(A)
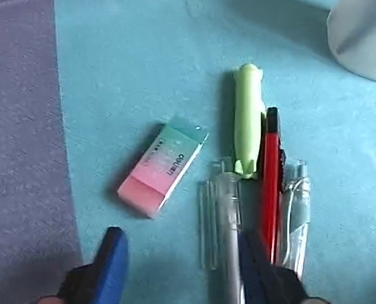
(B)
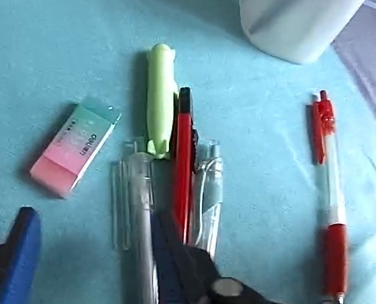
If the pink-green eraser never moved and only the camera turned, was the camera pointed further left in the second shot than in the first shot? no
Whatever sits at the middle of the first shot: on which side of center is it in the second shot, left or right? left
